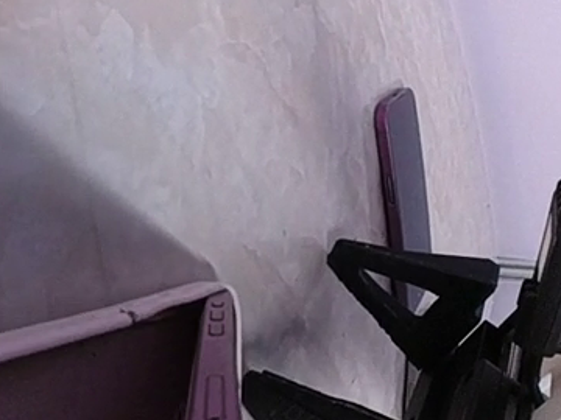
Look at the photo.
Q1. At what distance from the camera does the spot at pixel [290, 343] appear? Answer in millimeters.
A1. 235mm.

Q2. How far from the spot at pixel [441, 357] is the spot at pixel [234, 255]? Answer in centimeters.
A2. 12.5cm.

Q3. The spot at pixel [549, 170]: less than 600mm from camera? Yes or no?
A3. No.

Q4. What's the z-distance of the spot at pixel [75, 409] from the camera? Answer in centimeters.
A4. 12.6cm.

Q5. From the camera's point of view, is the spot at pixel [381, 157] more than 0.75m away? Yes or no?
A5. No.

